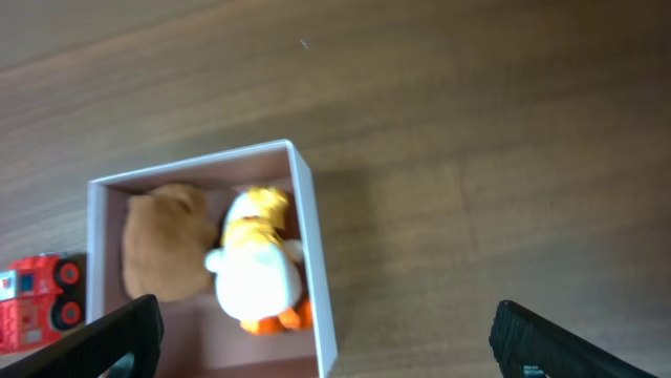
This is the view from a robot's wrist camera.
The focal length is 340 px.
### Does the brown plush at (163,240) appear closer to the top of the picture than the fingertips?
Yep.

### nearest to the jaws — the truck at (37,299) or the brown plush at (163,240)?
The brown plush.

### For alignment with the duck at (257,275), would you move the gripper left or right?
Left.

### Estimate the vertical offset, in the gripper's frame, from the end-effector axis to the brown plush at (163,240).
Down by 0.089 m.

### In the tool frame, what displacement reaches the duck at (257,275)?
Left by 0.065 m, then down by 0.118 m, then forward by 0.161 m.

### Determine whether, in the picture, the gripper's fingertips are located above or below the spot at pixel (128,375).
Above.

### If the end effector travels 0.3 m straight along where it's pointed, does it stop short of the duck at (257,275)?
Nope.

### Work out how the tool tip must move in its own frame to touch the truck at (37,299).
Left by 0.296 m, then down by 0.170 m, then forward by 0.186 m.

